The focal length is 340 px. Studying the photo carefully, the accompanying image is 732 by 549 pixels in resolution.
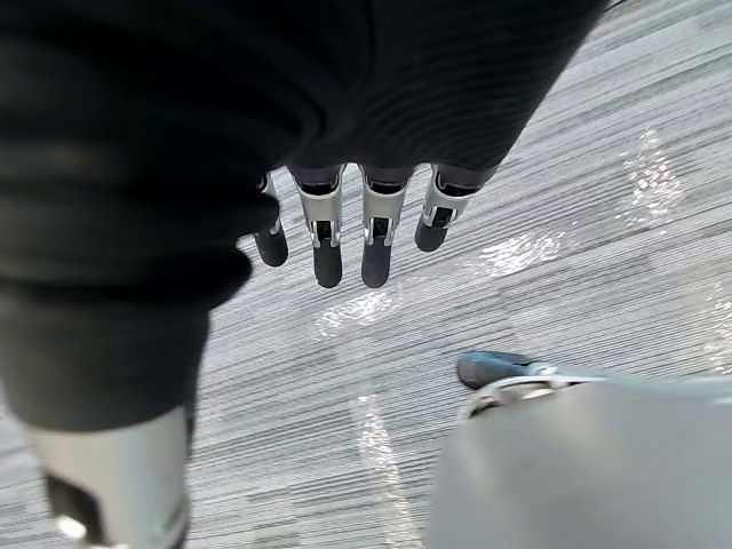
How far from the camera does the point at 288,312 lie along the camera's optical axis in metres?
0.650

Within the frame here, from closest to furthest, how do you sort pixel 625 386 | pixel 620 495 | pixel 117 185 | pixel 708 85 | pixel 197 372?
pixel 117 185
pixel 197 372
pixel 620 495
pixel 625 386
pixel 708 85

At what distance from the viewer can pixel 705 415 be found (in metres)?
0.158

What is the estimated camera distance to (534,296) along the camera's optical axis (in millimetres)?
541

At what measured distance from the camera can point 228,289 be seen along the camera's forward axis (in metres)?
0.053

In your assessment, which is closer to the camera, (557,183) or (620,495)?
(620,495)

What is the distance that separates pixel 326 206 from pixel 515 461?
0.555 feet

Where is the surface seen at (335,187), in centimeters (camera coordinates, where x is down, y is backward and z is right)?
(-3.6, -12.4, -0.8)

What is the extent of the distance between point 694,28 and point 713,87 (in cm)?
10.7

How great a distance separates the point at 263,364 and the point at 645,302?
622mm

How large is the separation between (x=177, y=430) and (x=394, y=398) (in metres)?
0.525

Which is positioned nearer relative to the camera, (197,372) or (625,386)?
(197,372)

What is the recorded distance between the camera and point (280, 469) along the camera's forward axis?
0.612 m

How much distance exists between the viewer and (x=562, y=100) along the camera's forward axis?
1.886 ft

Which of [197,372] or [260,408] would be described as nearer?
[197,372]

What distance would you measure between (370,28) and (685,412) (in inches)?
8.52

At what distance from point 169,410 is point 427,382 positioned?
1.698 ft

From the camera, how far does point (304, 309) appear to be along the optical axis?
63.8 centimetres

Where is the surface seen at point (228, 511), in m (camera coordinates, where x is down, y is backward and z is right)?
(0.418, -0.638, -0.239)

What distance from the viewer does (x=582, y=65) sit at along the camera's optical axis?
1.877ft

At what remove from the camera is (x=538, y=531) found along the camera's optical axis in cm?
15.3

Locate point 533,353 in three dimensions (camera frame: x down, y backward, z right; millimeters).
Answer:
(103, -532, 272)

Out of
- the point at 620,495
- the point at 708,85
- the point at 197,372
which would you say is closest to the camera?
the point at 197,372
